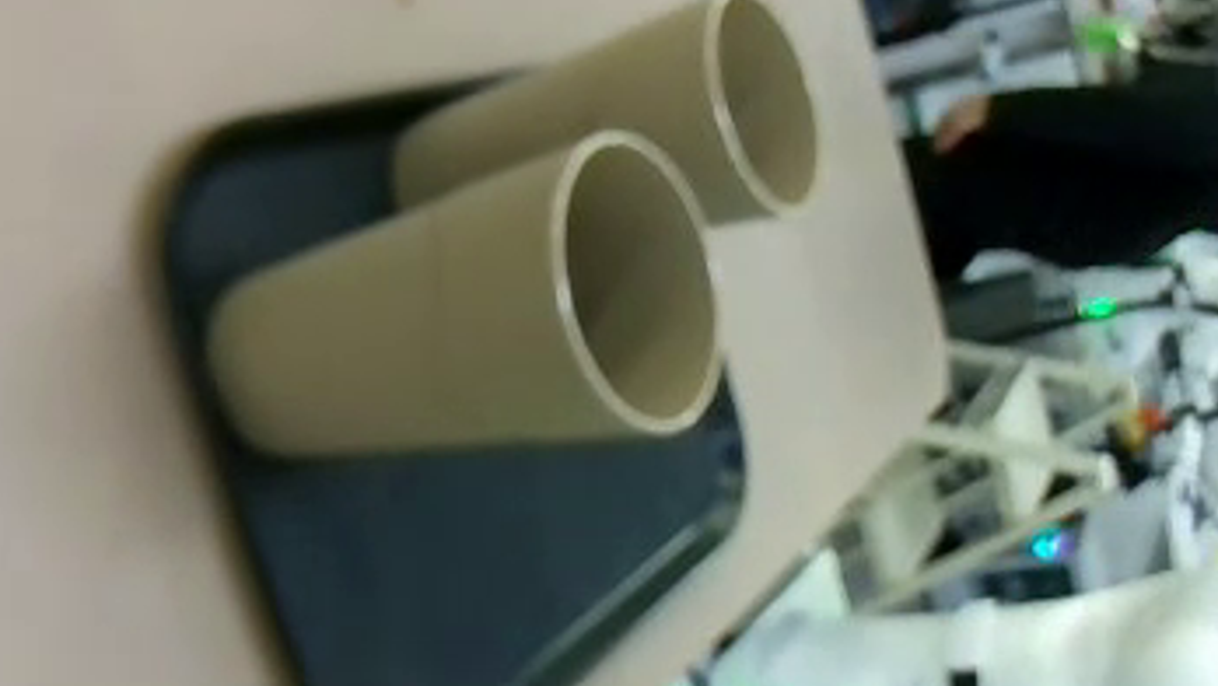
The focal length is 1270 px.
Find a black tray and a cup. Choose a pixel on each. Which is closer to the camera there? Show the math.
Black tray: pixel (446, 589), depth ≈ 49.9 cm
Cup: pixel (523, 309), depth ≈ 33.2 cm
Depths: 33.2 < 49.9
Closer: cup
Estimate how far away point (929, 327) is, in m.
1.034
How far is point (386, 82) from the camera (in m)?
0.517
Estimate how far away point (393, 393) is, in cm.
37.0
